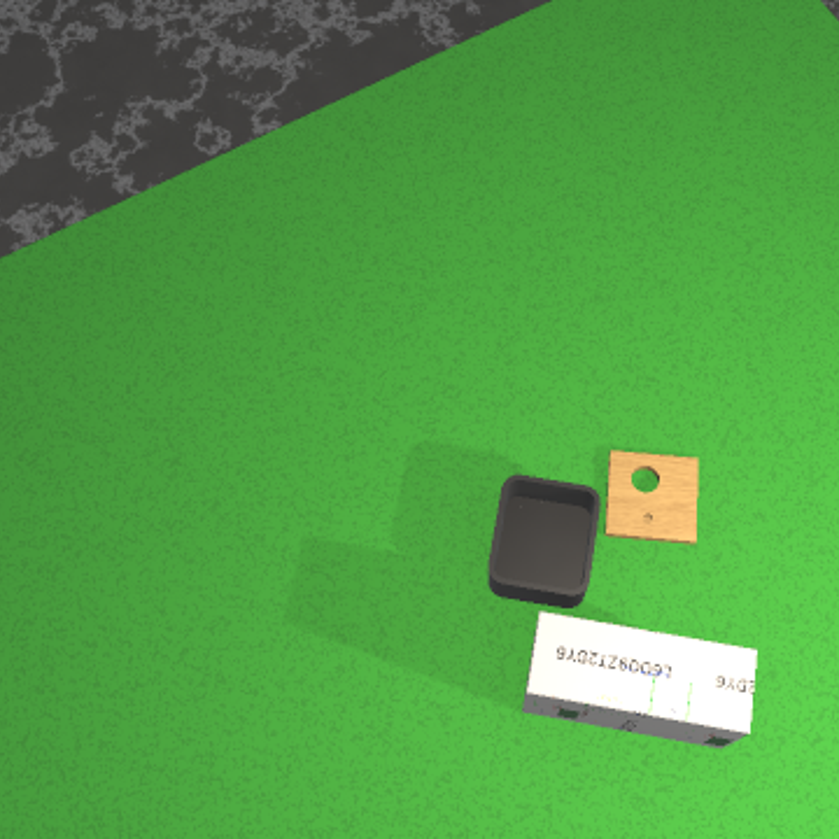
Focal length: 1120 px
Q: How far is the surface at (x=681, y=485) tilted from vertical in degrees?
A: 90°
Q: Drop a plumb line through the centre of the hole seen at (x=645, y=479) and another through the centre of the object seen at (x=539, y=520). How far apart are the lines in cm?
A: 9.8 cm
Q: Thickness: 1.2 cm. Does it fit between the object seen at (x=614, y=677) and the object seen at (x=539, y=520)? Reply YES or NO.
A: YES
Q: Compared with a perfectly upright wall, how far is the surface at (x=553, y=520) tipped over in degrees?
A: 90°
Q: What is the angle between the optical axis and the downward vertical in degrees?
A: 22°
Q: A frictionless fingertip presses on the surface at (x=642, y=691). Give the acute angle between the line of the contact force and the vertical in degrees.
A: 0°
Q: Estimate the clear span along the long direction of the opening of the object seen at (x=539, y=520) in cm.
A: 7.6 cm
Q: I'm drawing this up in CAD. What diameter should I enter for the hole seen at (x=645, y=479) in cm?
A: 2.2 cm
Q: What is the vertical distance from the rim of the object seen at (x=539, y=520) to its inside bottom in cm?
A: 4.0 cm
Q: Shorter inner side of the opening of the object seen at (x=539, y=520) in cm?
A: 6.6 cm
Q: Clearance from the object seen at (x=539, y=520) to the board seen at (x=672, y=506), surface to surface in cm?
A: 0.8 cm
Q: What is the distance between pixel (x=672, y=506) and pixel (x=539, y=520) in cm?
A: 10.3 cm
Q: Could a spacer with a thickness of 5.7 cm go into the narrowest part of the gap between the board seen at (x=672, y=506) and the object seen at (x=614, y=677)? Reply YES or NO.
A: YES
